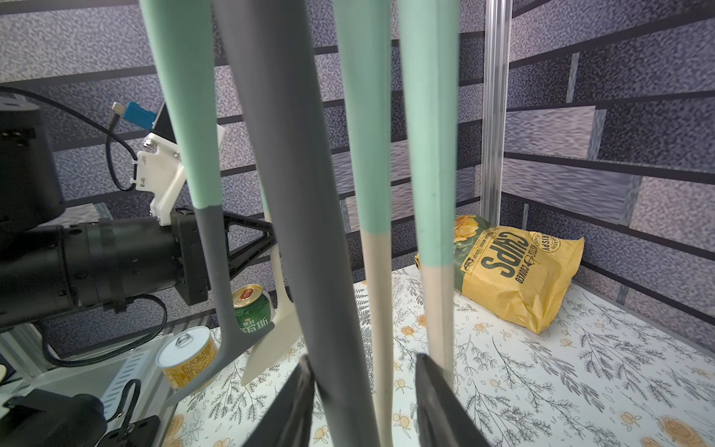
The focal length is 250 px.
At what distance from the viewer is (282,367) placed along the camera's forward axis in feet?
1.324

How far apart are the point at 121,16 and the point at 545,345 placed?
2.544 feet

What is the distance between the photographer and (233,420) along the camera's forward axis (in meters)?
0.344

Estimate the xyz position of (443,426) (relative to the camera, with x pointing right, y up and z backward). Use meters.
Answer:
(0.022, -0.049, -0.065)

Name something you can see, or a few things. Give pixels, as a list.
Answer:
- cream shaft (381, 310)
- dark grey kitchen utensil rack (305, 232)

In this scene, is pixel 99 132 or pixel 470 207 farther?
pixel 470 207

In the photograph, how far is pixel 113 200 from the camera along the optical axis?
0.439 m

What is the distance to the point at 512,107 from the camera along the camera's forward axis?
556 mm

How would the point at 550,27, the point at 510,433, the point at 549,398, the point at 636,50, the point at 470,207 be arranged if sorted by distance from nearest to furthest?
the point at 510,433
the point at 549,398
the point at 636,50
the point at 550,27
the point at 470,207

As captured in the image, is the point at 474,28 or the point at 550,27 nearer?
the point at 550,27

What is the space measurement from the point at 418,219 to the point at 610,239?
546 mm

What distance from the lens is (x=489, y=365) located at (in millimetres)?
356

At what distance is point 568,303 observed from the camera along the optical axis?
0.430 metres

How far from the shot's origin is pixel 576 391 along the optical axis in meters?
0.309

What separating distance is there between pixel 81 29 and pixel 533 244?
799mm

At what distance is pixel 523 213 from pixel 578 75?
0.889ft

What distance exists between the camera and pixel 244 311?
1.229ft

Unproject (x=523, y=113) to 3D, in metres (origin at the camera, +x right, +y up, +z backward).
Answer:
(0.347, 0.224, -0.535)
